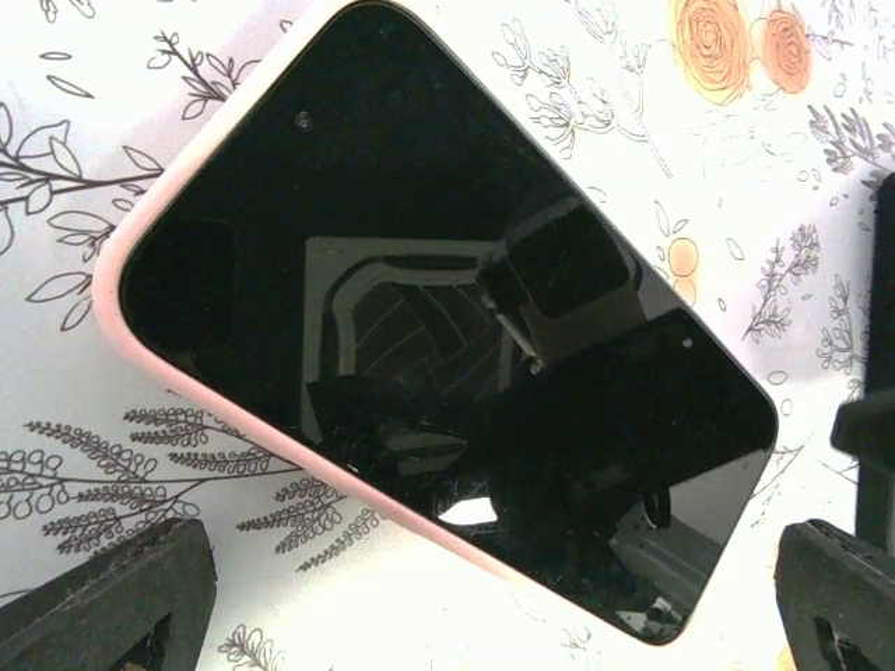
Question: The pink case at <157, 199> is staying where it is; to get the black phone case at <894, 196> there, must it go farther from the camera or closer to it?
Answer: Closer.

Question: which way does the pink case at <157, 199> need to move to get to the black phone case at <894, 196>? left or right?
Answer: Right.

Question: Which vertical direction, in this photo, should the gripper move to close the distance between itself and the pink case at <157, 199>?
Answer: Up.

